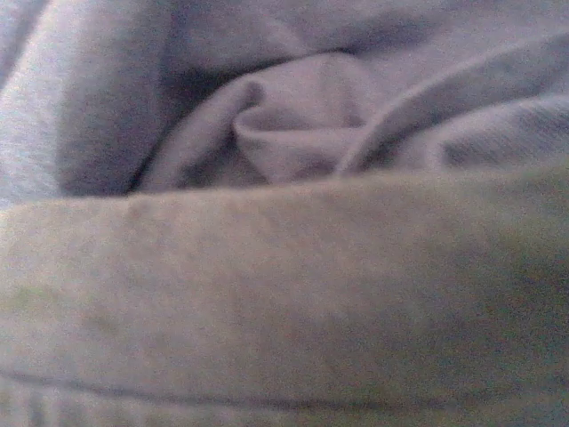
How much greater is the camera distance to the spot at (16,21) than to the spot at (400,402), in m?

I'd say 0.047 m.

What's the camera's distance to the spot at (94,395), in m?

0.059 m.

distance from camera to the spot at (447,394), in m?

About 0.059 m.

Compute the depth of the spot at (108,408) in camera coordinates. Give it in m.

About 0.057 m from the camera.

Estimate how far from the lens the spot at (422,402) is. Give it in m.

Looks like 0.058 m.

